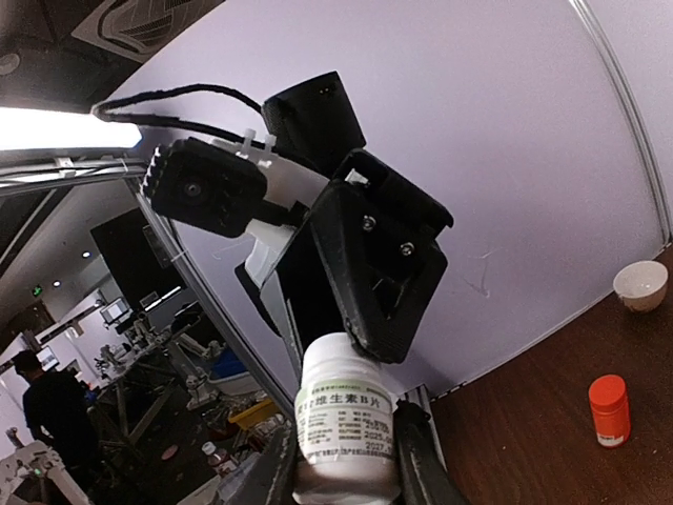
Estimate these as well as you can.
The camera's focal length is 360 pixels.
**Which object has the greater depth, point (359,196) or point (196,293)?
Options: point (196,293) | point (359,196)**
point (196,293)

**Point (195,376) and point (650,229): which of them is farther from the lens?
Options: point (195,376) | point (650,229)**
point (195,376)

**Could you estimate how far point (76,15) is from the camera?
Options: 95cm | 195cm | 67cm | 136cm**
136cm

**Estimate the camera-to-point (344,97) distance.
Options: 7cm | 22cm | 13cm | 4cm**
22cm

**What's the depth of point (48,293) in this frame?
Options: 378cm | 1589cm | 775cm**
378cm

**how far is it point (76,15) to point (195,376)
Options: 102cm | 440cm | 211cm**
211cm

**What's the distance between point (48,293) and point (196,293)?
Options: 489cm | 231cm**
489cm

